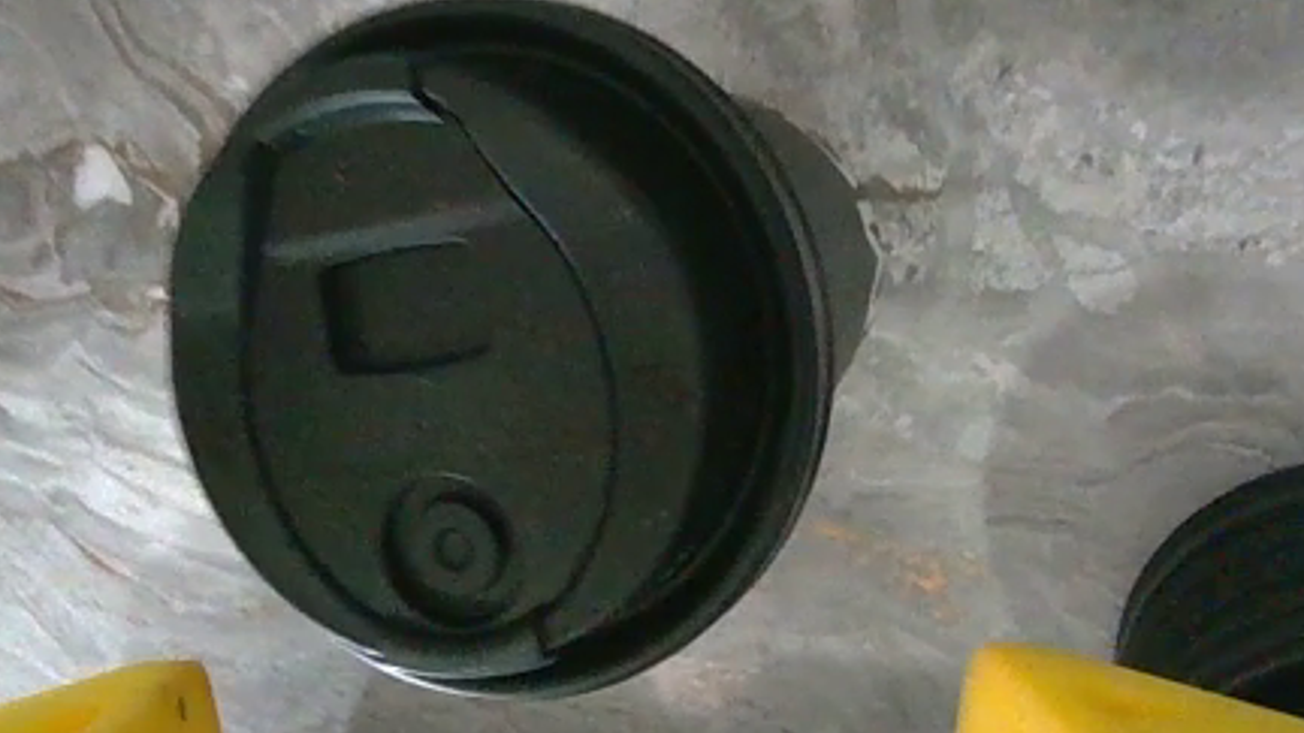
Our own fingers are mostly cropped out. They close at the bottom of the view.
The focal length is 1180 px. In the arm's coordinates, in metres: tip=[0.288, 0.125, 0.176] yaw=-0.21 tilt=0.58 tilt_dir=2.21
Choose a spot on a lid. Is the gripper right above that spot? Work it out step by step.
Lid: pixel (496, 339)
Where the gripper would land: (773, 540)
Error right in the image ≈ -0.027 m
Error up in the image ≈ 0.025 m
Image right, in the arm's axes = (cos(yaw), sin(yaw)) = (cos(-0.21), sin(-0.21)) = (0.978, -0.208)
Image up, in the arm's axes = (-sin(yaw), cos(yaw)) = (0.208, 0.978)
Move = error right * image right + error up * image up = -0.027 * (0.978, -0.208) + 0.025 * (0.208, 0.978) = (-0.021, 0.030) m
Target = tip + move = (0.288, 0.125) + (-0.021, 0.030) = (0.267, 0.155) m
Distance to move = sqrt((-0.021)^2 + 0.030^2) = 0.037 m
Lined up (within 0.02 m)? 0.037 >= 0.02, so no
